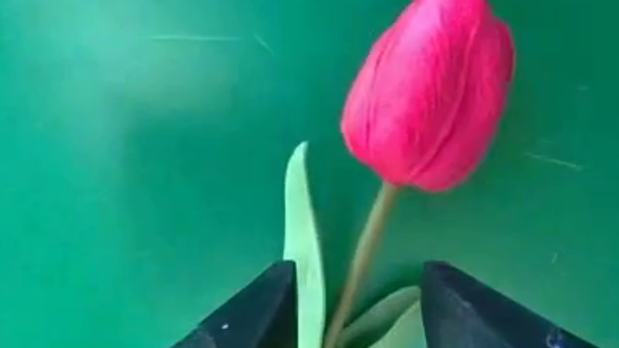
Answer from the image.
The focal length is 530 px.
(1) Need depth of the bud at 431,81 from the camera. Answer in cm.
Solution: approximately 9.6 centimetres
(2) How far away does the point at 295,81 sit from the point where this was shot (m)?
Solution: approximately 0.131 metres
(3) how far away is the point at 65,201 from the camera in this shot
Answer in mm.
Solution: approximately 138 millimetres
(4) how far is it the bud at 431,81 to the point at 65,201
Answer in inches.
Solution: approximately 3.9 inches
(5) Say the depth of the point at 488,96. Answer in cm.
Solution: approximately 10.0 centimetres
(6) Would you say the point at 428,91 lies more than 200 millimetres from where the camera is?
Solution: no
